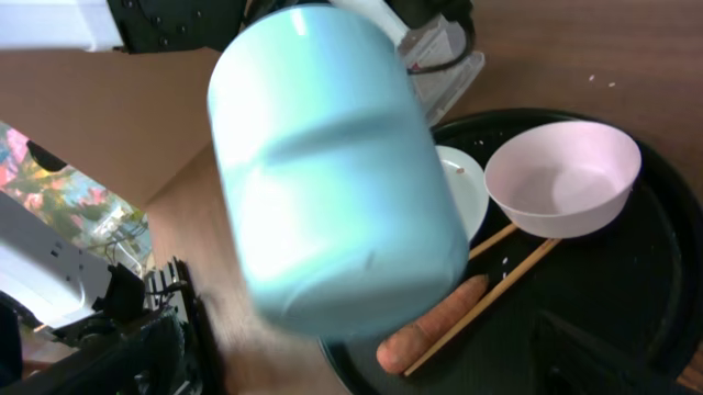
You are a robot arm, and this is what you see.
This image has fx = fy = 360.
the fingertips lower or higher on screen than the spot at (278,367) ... Higher
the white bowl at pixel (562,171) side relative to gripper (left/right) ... Right
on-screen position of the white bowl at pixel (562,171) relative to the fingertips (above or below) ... Above
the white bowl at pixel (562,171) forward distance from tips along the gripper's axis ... 26.6 centimetres
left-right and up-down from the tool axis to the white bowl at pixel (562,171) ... Right 21.5 centimetres; down 5.4 centimetres
